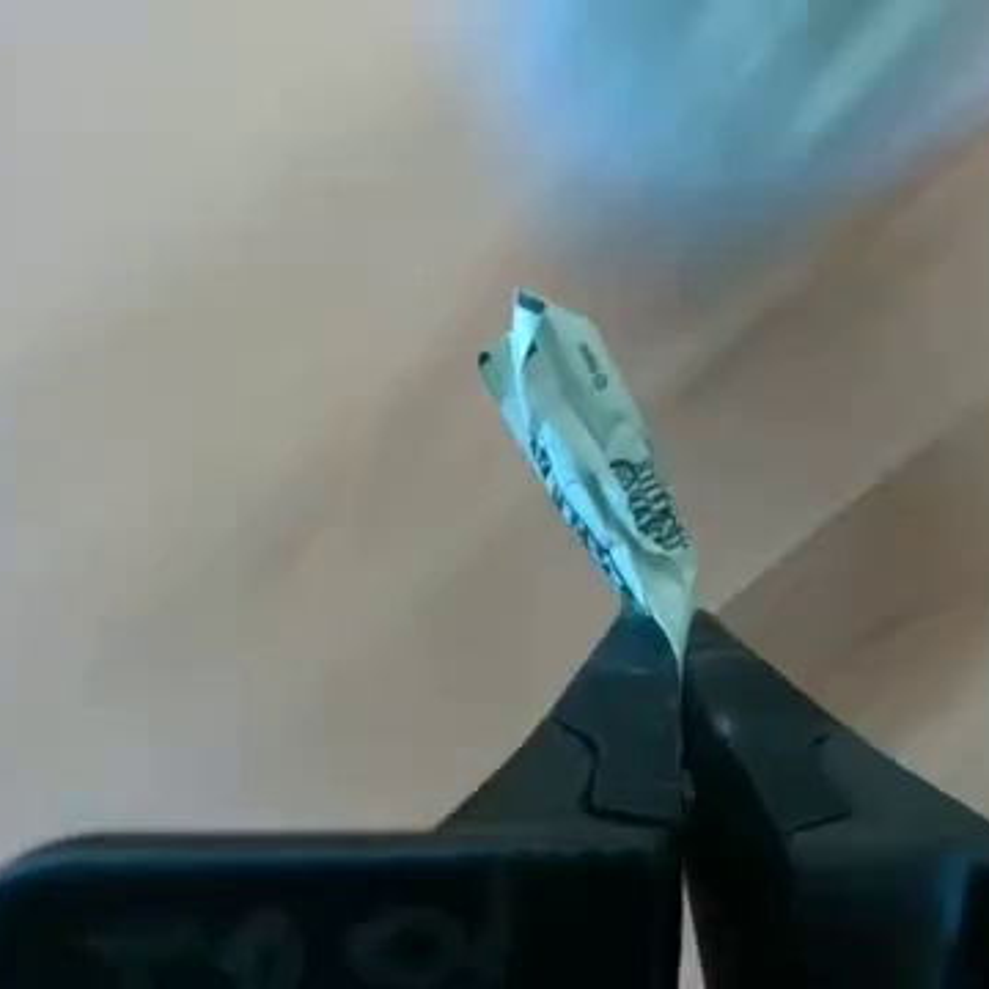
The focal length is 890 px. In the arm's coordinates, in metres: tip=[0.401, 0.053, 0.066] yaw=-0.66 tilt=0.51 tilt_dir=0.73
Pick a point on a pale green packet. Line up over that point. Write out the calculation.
Pale green packet: pixel (597, 429)
Going straight down, the gripper lands at: (621, 653)
Offset right in the picture ≈ -0.010 m
Offset up in the picture ≈ 0.026 m
Picture right, in the arm's axes = (cos(yaw), sin(yaw)) = (cos(-0.66), sin(-0.66)) = (0.790, -0.613)
Picture up, in the arm's axes = (-sin(yaw), cos(yaw)) = (0.613, 0.790)
Move = offset right × picture right + offset up × picture up = -0.010 × (0.790, -0.613) + 0.026 × (0.613, 0.790) = (0.008, 0.027) m
Target = tip + move = (0.401, 0.053) + (0.008, 0.027) = (0.409, 0.080) m
Distance to move = √(0.008² + 0.027²) = 0.028 m
Lined up before moving (within 0.02 m)? 0.028 ≥ 0.02, so no
